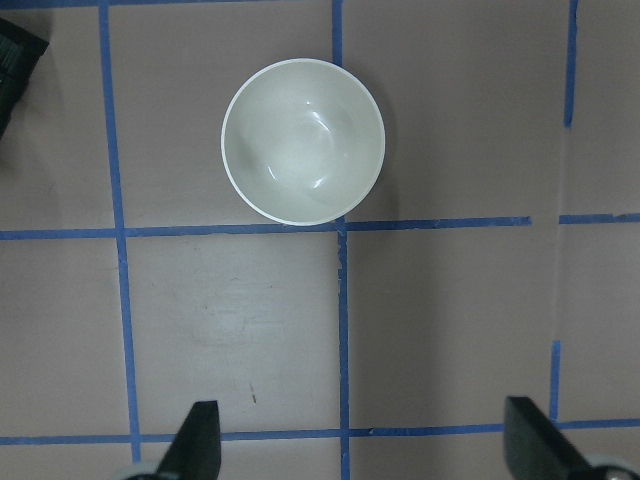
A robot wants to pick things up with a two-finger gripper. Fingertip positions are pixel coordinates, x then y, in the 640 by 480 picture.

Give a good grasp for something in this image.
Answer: [[299, 42], [302, 111]]

